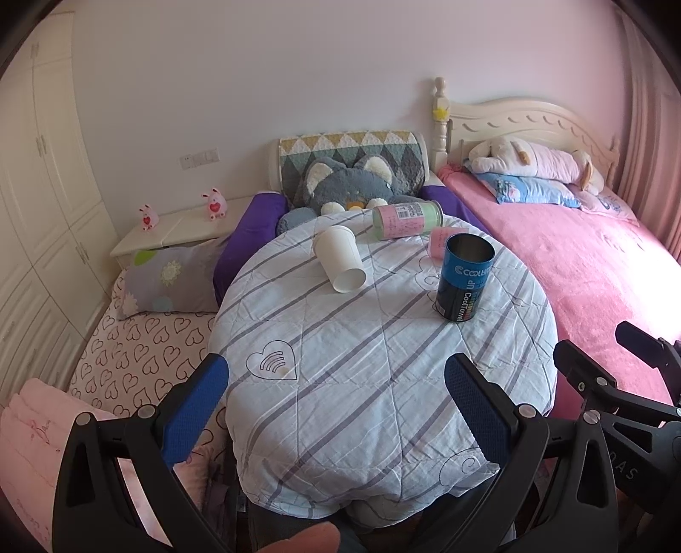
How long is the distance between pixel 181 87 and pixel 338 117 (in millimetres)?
908

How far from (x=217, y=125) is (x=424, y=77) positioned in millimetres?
1107

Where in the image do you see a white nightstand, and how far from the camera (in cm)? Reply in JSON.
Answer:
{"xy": [182, 229], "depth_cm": 121.9}

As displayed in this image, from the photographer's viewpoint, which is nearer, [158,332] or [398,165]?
[158,332]

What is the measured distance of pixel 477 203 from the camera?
94.7 cm

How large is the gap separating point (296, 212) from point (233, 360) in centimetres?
81.1

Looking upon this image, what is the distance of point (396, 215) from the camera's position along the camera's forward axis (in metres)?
0.473

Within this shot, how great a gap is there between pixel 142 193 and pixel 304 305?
1663mm

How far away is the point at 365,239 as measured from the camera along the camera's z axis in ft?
1.708

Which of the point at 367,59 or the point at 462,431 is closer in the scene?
the point at 462,431

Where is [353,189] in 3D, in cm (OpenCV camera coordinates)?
(7.3, -36.8, 101.8)

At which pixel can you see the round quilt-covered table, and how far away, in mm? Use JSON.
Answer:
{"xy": [341, 383], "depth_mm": 289}

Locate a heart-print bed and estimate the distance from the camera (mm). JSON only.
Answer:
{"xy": [127, 353], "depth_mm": 837}

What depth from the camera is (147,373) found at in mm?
770

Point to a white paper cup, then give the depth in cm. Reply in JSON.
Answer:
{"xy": [339, 259], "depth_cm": 38.7}

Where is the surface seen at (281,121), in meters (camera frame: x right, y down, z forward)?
(-0.274, -0.812, 1.141)

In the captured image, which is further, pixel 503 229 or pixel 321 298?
pixel 503 229

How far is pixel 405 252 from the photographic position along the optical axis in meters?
0.474

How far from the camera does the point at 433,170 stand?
1.246 meters

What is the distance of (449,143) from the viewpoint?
1167mm

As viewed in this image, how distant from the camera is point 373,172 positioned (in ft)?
3.381

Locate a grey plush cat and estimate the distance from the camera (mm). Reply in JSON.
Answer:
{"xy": [349, 187], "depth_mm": 1017}
